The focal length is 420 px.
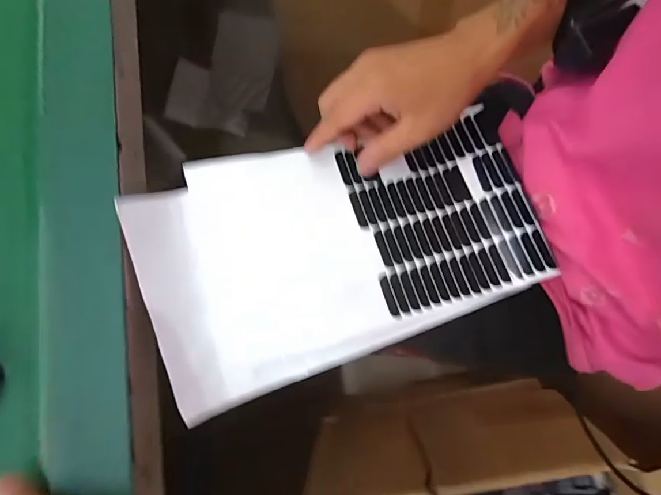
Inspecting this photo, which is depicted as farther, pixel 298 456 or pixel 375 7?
pixel 298 456

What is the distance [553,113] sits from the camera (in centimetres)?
34.7

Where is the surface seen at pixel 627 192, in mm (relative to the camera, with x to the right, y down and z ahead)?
(216, -40, 303)

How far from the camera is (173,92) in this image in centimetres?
104.2

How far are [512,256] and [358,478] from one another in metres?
0.442

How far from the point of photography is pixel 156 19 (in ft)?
3.393

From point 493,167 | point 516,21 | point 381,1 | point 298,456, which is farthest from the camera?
point 298,456

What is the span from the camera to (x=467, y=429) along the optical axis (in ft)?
2.187

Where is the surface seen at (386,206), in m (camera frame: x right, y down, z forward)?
(0.049, -0.036, 0.362)

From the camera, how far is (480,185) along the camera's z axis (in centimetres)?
36.7

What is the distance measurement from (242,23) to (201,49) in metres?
0.128

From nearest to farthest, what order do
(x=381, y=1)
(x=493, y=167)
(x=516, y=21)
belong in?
(x=516, y=21), (x=493, y=167), (x=381, y=1)

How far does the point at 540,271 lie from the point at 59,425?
1.263 ft

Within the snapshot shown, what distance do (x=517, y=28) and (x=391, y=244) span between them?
0.604ft

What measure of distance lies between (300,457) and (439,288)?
45.1 cm

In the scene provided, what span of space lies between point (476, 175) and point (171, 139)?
33.71 inches

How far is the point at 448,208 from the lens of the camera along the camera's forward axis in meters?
0.367

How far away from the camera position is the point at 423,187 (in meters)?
0.374

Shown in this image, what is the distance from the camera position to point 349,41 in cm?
64.0

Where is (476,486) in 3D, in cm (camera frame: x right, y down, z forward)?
(18.7, 30.6, 53.3)

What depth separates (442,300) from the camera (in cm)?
34.0

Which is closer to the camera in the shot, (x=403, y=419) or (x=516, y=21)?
(x=516, y=21)

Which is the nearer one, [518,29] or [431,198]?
[518,29]
